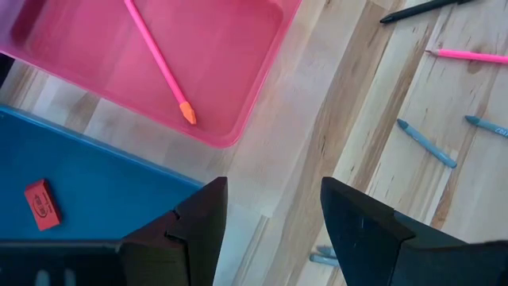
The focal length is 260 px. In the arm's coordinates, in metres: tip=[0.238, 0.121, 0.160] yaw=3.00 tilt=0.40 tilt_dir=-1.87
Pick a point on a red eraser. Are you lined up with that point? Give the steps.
Red eraser: pixel (41, 204)
Where the gripper would land: (255, 170)
Gap right in the image: about -0.220 m
Gap up in the image: about -0.034 m
Image right, in the arm's axes = (cos(yaw), sin(yaw)) = (cos(3.00), sin(3.00)) = (-0.990, 0.141)
Image up, in the arm's axes = (-sin(yaw), cos(yaw)) = (-0.141, -0.990)
Move = gap right * image right + gap up * image up = -0.220 * (-0.990, 0.141) + (-0.034) * (-0.141, -0.990) = (0.223, 0.003) m
Target = tip + move = (0.238, 0.121) + (0.223, 0.003) = (0.461, 0.124) m
Length of the move = sqrt(0.223^2 + 0.003^2) = 0.223 m
Lined up (within 0.02 m)? 0.223 >= 0.02, so no
